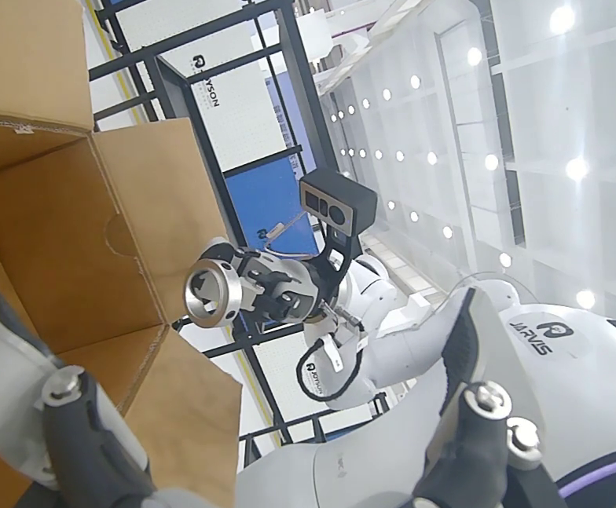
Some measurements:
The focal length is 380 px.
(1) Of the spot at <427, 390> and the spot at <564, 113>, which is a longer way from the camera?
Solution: spot at <564, 113>
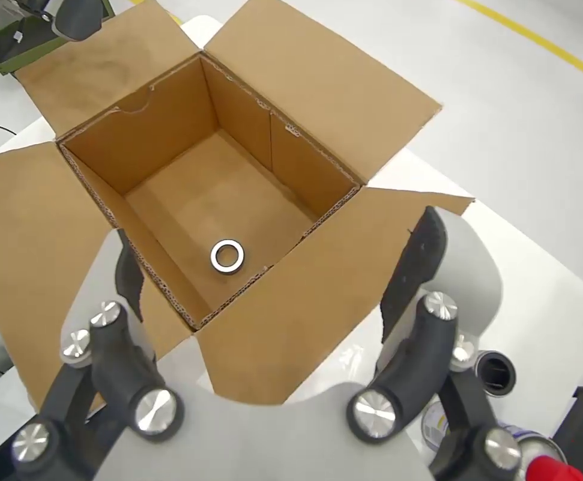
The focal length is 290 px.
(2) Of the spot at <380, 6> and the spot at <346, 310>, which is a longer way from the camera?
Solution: spot at <380, 6>
